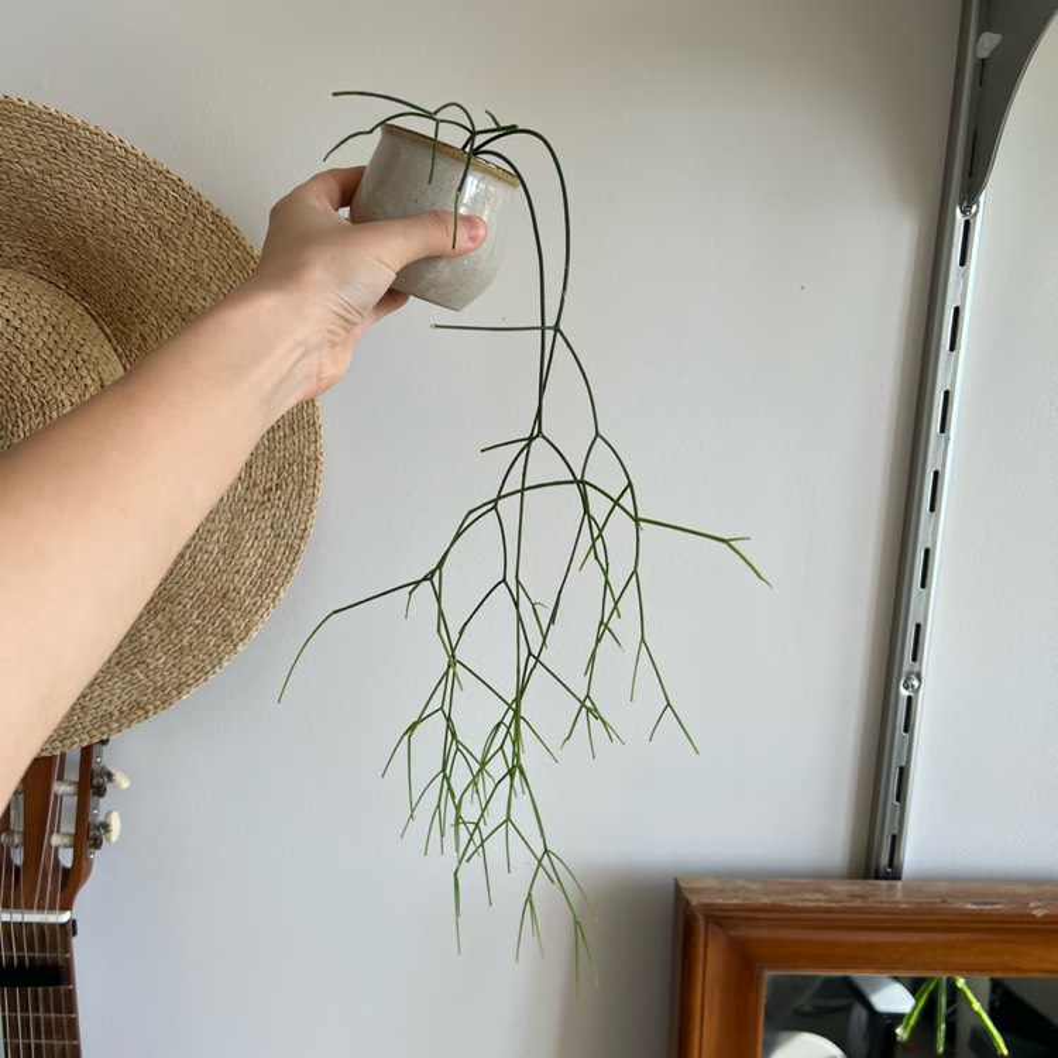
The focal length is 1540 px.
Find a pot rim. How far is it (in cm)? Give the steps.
Pixel: (454, 153)
Edges: (384, 124), (521, 182)
Apparent size = sqrt((521 - 384)**2 + (182 - 124)**2) = 149 px
Physical size ~ 6.7 cm
Distance = focal length * physical size / apparent size = 1540 * 6.7 / 149 = 69.2 cm
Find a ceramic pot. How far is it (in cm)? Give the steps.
Pixel: (439, 192)
Edges: (388, 126), (484, 288)
Apparent size = sqrt((484 - 388)**2 + (288 - 126)**2) = 188 px
Physical size ~ 8.5 cm
Distance = focal length * physical size / apparent size = 1540 * 8.5 / 188 = 69.6 cm
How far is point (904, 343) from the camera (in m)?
0.886
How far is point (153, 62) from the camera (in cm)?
86.1
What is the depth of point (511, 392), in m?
0.892
